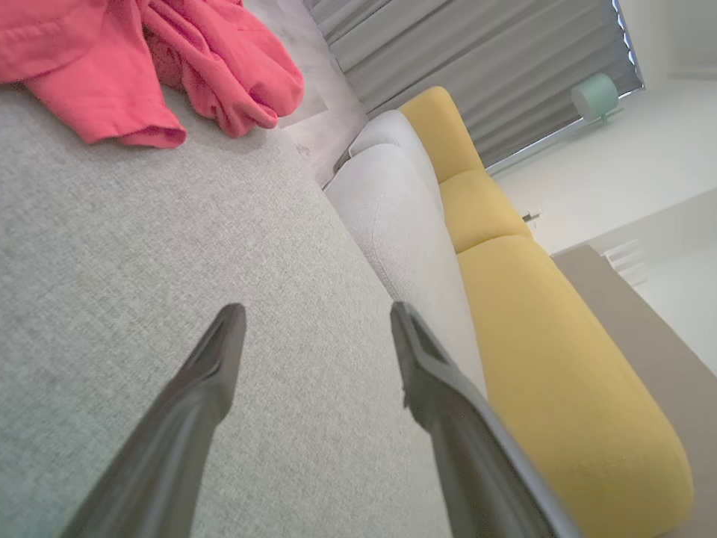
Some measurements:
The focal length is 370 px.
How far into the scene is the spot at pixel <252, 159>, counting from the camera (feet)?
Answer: 1 foot
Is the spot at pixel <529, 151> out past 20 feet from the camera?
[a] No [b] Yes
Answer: a
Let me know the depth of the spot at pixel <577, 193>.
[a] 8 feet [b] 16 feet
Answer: a
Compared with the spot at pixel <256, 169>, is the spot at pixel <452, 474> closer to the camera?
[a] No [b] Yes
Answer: b
